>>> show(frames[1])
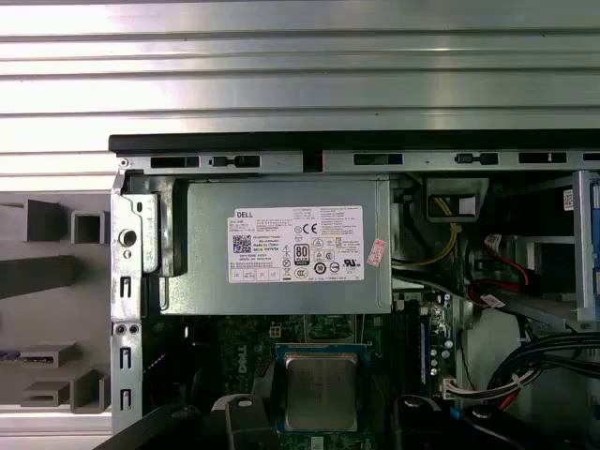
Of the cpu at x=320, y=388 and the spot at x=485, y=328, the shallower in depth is the cpu at x=320, y=388.
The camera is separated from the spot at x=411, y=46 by 38 centimeters.
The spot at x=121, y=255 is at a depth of 20 centimeters.
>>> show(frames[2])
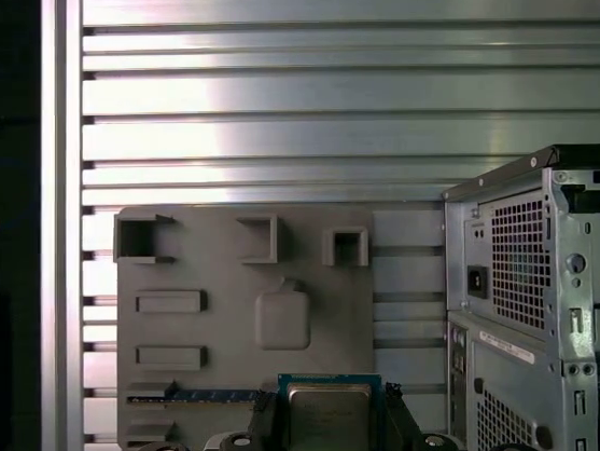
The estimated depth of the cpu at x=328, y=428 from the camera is 14 centimeters.
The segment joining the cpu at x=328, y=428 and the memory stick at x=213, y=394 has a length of 23 centimeters.
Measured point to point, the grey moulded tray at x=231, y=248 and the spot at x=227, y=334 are 7 centimeters apart.
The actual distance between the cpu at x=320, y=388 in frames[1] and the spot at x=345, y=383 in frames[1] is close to 1 centimeter.
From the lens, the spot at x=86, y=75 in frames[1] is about 38 centimeters away.
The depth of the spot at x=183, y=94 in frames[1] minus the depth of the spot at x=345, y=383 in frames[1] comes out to 23 centimeters.
